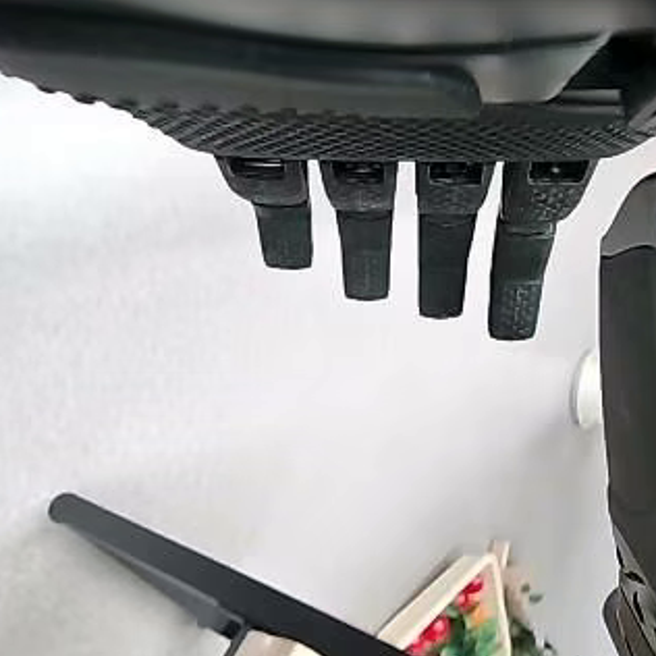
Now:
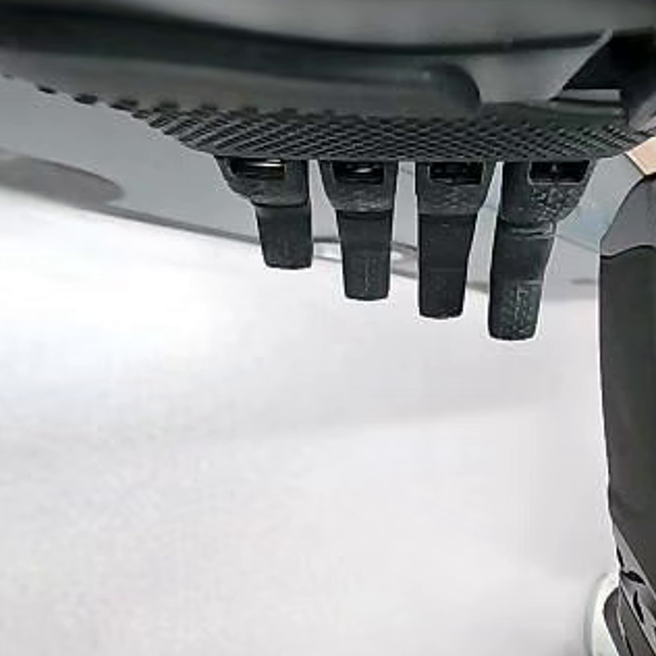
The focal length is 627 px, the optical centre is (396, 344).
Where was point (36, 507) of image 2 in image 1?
out of view
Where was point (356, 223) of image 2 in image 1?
on the gripper
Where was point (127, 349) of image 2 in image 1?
[40, 153]
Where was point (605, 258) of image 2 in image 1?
on the gripper
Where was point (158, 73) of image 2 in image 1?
on the gripper
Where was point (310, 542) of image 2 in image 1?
[289, 344]
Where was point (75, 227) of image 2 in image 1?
out of view
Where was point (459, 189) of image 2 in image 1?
on the gripper
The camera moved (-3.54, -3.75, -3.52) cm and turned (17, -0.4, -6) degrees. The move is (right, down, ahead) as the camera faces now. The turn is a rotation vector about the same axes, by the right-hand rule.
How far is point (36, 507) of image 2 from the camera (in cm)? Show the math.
Match in image 1: out of view, so can't triangulate
Depth ≈ 58.4 cm
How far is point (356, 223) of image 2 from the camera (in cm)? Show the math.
Match in image 1: it moves with the camera, so can't triangulate
Depth ≈ 15.3 cm
